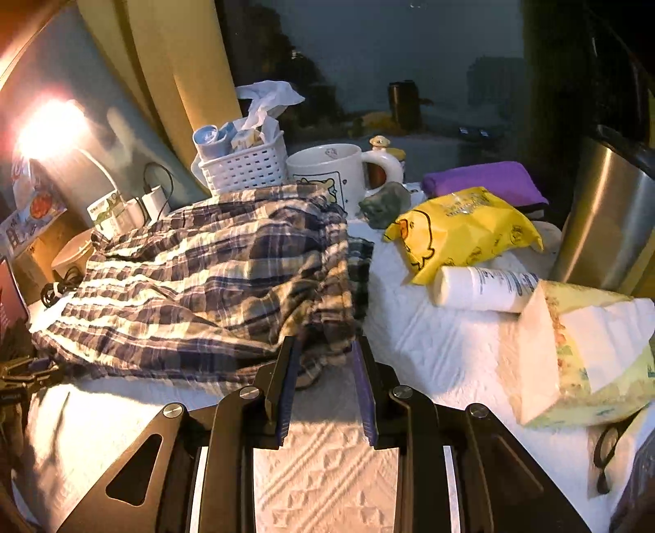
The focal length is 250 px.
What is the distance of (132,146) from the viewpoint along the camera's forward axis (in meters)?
0.27

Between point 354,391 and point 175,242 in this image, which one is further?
point 175,242

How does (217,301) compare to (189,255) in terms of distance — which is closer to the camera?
(217,301)

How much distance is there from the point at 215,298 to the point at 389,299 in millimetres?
146

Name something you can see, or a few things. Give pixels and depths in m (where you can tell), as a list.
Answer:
- shiny yellow plastic packet [462, 229]: 0.174 m
- glossy ceramic mug [327, 168]: 0.265 m
- brushed steel flask [601, 213]

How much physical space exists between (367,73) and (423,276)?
0.34 meters

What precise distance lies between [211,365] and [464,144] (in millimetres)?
541

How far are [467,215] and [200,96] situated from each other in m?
0.35

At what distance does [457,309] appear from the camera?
0.608ft

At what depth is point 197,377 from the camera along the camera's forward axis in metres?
0.16

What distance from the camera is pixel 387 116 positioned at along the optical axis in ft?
1.18

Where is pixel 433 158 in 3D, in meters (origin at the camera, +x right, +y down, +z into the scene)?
(0.212, -0.235, 0.409)

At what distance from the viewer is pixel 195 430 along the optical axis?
64mm

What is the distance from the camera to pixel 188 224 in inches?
11.73

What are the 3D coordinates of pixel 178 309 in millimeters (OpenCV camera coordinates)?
(-131, 26, 200)

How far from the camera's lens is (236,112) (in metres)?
0.29

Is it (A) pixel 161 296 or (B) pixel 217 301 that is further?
(A) pixel 161 296

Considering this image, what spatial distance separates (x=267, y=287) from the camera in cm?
19.6
